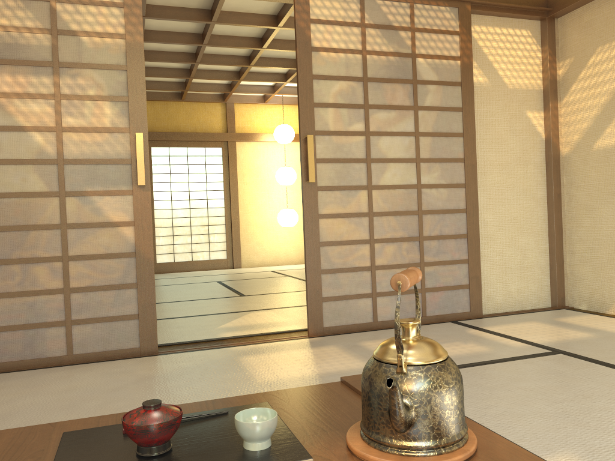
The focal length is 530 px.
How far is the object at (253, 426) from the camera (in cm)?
91.1
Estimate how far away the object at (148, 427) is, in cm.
90.6
